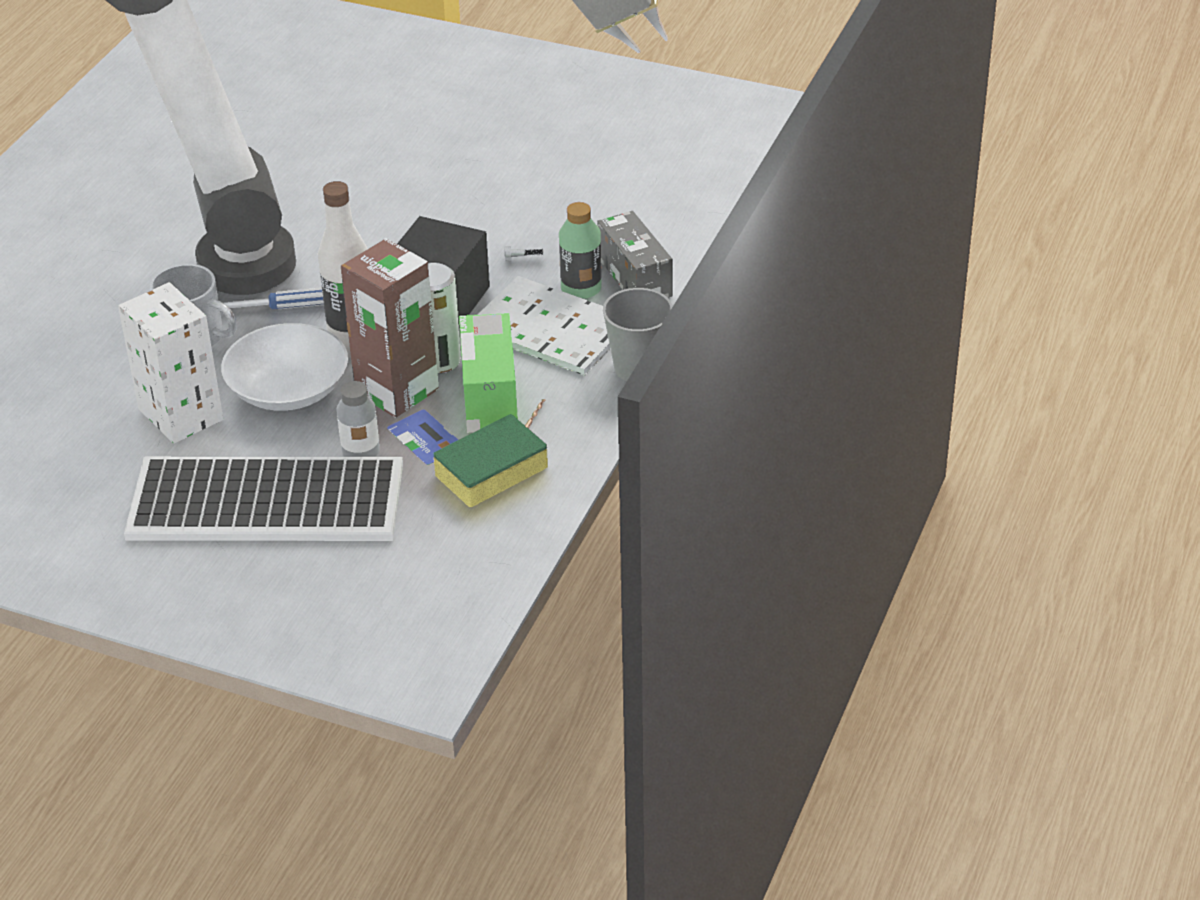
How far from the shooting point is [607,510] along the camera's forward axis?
357.8cm

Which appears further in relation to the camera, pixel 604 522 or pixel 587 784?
pixel 604 522

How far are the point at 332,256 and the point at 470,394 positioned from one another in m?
0.24

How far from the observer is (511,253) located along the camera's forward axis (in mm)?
2958

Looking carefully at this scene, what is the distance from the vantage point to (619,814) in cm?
312.1

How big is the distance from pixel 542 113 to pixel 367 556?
2.978ft

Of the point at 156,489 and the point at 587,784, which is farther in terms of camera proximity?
the point at 587,784

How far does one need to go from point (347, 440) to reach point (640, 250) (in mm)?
470

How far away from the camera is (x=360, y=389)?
2.63 metres

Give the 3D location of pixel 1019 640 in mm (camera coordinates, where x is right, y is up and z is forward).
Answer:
(610, -277, 3351)

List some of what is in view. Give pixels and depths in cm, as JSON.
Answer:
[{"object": "screwdriver", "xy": [285, 299], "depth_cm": 288.5}, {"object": "book", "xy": [553, 325], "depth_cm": 284.5}]

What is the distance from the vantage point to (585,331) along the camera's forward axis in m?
2.83

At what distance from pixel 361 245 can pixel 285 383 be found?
0.19 m

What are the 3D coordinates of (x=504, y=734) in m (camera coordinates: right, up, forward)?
(-0.134, -0.399, 3.234)

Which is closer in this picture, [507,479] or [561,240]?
[507,479]

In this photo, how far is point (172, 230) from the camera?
303.1cm

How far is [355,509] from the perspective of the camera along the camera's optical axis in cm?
259.1

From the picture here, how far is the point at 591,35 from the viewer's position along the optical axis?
463.7 cm
